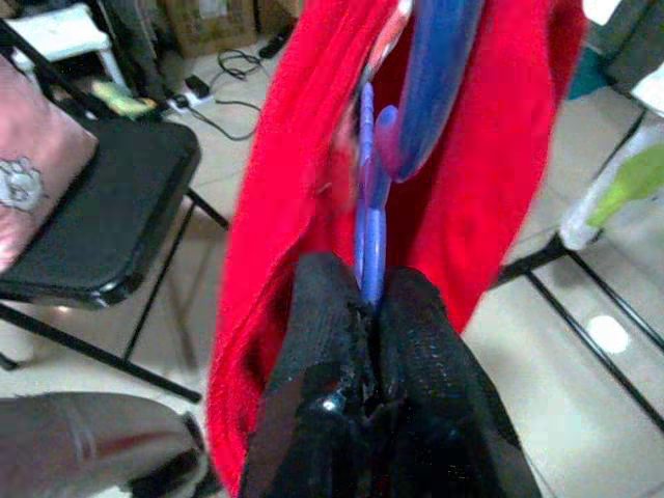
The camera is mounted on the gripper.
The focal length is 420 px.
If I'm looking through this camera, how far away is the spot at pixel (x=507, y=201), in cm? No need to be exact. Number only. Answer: 11
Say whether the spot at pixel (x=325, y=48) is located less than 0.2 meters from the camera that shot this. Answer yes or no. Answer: Yes
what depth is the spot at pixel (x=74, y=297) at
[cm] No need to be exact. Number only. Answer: 61
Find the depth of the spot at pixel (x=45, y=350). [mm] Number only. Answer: 920
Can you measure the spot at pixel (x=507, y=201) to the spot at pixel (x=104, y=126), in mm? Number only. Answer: 915
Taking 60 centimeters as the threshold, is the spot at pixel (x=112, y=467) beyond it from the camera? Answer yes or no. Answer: No
